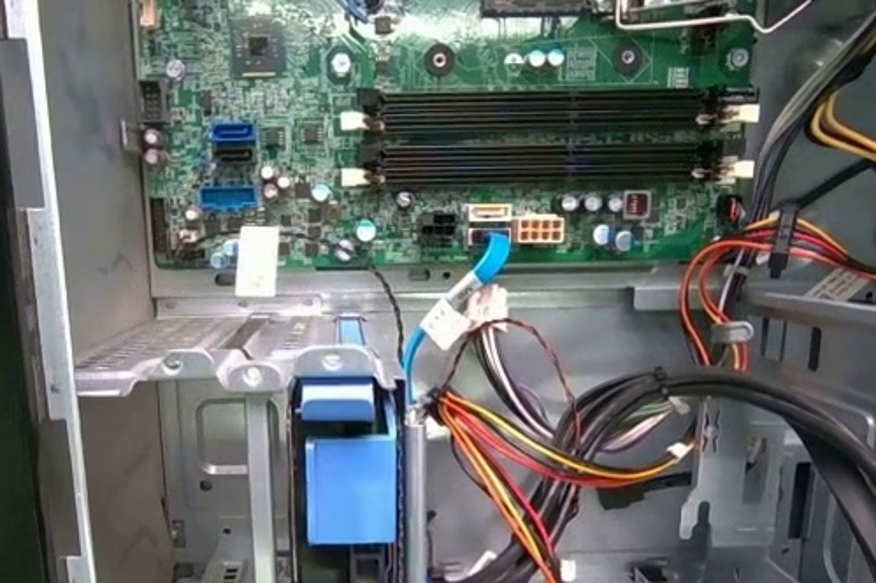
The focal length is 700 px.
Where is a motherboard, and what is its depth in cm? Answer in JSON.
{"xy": [388, 104], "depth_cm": 27.2}
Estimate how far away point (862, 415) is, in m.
0.220
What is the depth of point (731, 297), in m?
0.278
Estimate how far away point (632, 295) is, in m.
0.305
